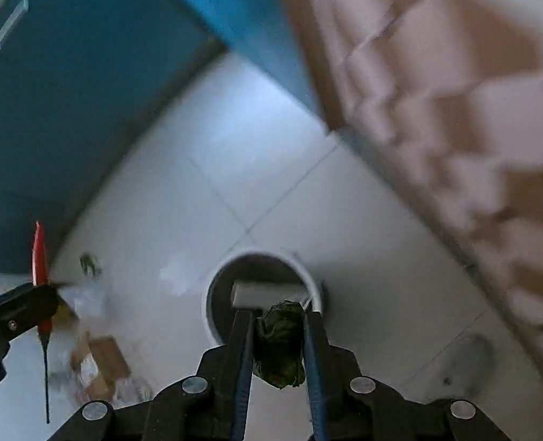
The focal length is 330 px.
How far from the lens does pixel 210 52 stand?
1032 mm

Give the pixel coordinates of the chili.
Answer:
[38,257]

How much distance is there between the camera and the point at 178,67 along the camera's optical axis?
990 millimetres

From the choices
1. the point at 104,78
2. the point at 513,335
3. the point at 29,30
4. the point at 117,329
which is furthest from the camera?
the point at 117,329

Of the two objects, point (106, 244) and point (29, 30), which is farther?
point (106, 244)

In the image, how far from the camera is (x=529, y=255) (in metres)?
0.211

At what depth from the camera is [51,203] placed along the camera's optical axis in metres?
1.025

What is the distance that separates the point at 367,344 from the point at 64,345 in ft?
3.650

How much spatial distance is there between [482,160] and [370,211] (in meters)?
0.619

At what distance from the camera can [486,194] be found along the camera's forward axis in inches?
8.79

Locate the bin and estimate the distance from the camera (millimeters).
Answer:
(212, 302), 654 millimeters

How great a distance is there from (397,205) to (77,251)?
1.183 meters

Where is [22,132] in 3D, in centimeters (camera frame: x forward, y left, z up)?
(71.7, 70.4, 25.7)

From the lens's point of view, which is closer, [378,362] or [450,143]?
[450,143]

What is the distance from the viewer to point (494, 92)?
0.140m

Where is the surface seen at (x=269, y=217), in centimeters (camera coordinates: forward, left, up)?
(90.5, 0.4, 0.8)

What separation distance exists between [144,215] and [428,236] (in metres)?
0.875

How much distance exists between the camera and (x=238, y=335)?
104 millimetres

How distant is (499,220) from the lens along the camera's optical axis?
0.749ft
